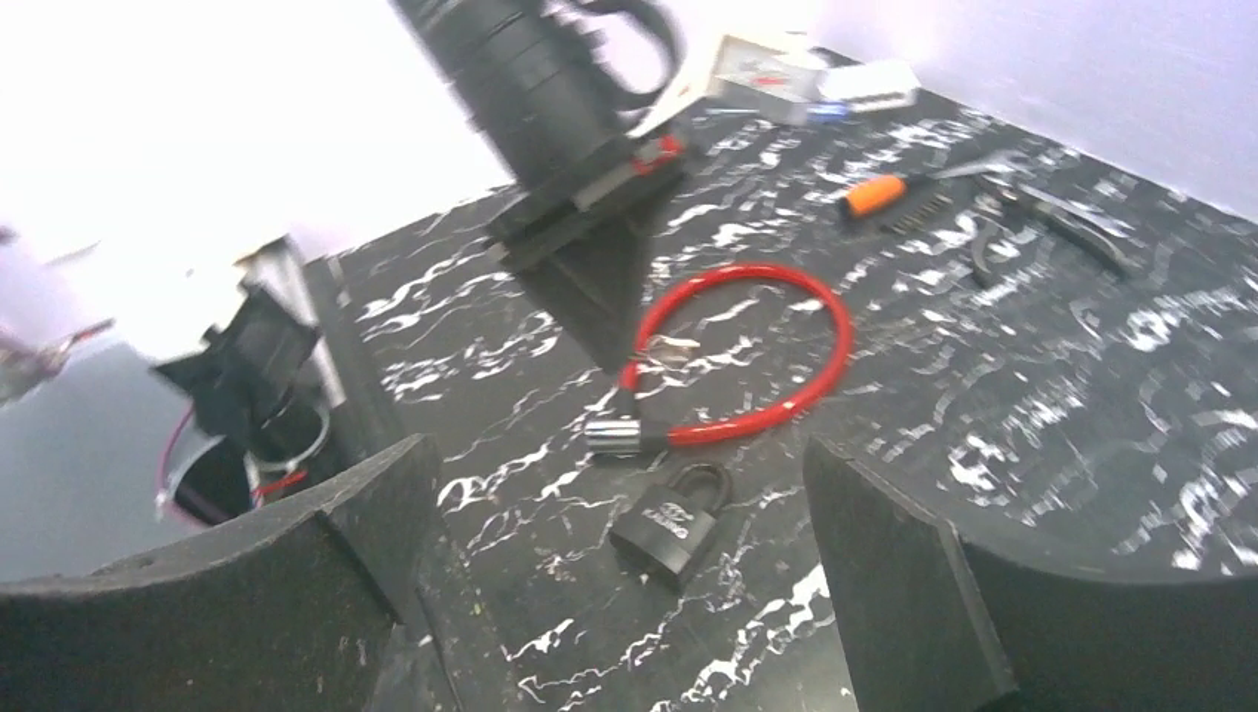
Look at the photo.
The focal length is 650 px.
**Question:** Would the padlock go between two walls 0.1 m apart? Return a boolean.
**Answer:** True

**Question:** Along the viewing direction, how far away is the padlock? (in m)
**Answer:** 0.40 m

